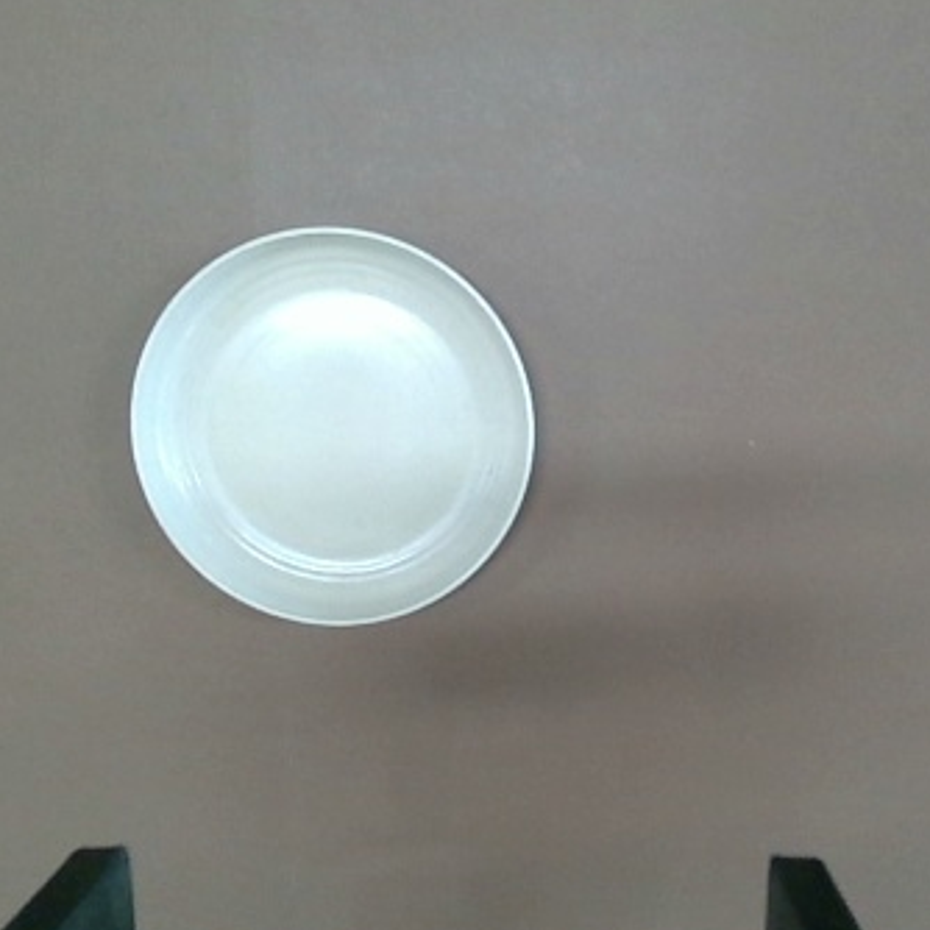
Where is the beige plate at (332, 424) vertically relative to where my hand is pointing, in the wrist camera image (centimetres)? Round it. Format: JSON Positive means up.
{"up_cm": 5}
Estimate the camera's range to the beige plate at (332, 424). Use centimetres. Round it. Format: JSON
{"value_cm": 55}
